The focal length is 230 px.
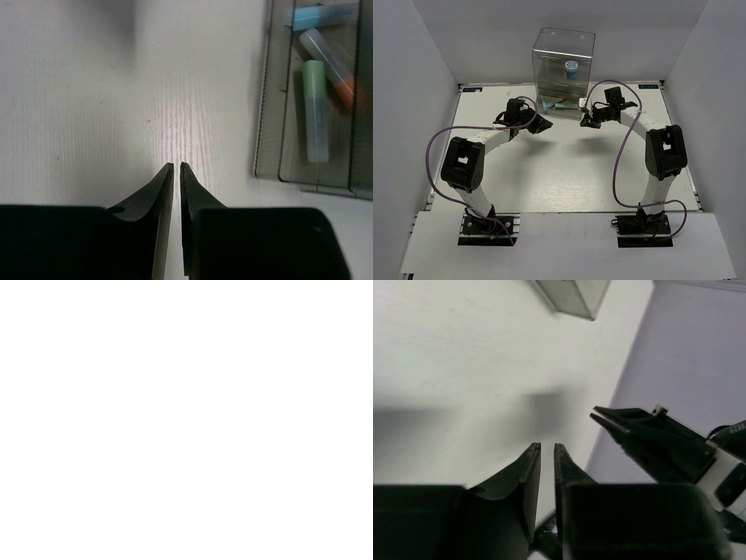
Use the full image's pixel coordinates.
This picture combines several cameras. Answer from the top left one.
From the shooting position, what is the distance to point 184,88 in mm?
257

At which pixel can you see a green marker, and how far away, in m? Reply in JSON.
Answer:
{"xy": [316, 110], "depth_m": 0.256}

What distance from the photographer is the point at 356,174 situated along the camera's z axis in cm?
20.7

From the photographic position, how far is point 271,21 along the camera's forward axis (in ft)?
0.931

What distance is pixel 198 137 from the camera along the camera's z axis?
25.3 centimetres

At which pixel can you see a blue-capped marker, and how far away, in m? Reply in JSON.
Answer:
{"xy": [317, 16], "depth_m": 0.270}

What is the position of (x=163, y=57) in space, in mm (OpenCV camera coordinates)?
(-26, -96, 257)

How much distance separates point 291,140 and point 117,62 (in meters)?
0.219

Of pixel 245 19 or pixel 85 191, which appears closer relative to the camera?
pixel 85 191

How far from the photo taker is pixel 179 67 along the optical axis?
25.9 cm

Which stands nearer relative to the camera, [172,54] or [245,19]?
[172,54]

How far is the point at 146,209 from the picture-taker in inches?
3.11

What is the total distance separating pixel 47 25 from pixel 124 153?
157 millimetres

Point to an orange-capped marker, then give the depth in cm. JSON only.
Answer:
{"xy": [330, 66], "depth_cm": 26.3}

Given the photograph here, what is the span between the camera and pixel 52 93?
0.232m

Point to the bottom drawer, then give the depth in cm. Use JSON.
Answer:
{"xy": [267, 116], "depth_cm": 24.9}

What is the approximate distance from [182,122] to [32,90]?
0.156m

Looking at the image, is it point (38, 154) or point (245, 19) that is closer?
point (38, 154)

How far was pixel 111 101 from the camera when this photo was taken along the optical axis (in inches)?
9.50

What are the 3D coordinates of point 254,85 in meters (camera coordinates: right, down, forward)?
(0.081, -0.069, 0.273)

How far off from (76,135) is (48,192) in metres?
0.061
